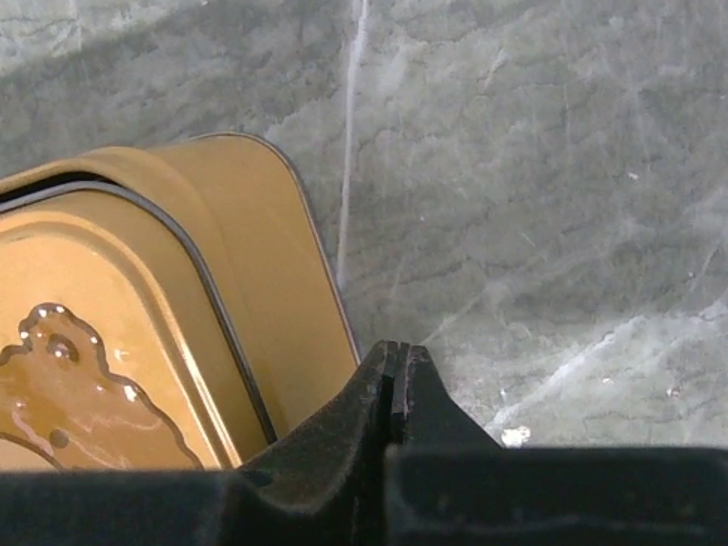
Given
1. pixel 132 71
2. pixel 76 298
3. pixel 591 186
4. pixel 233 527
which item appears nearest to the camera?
pixel 233 527

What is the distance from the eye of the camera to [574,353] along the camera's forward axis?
161 millimetres

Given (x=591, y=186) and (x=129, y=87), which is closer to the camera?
(x=591, y=186)

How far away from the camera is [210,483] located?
34 mm

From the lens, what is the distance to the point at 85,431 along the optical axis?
0.401 feet

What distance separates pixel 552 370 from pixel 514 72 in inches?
2.94

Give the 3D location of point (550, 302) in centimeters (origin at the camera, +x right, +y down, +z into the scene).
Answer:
(4.7, 0.7, 15.9)

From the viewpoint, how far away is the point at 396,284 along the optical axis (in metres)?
0.170

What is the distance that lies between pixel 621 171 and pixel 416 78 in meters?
0.053

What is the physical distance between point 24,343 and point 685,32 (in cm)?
14.5

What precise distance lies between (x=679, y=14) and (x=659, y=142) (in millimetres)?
28

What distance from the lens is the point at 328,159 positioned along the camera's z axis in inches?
6.54

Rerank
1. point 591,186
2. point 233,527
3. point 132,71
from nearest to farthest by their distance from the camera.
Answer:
point 233,527, point 591,186, point 132,71

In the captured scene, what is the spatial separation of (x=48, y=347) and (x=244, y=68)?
84 mm

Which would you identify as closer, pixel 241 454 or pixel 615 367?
pixel 241 454

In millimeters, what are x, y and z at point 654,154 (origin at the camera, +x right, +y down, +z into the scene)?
(67, -27, 143)

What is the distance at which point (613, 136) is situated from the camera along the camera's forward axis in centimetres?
14.4

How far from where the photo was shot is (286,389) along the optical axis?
0.138m

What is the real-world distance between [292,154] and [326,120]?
1.3 cm

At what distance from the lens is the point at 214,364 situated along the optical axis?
11.8 cm

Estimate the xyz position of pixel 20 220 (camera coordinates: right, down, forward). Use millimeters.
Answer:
(-56, -9, 111)

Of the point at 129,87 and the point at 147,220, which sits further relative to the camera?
the point at 129,87

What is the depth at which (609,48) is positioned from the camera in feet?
0.459
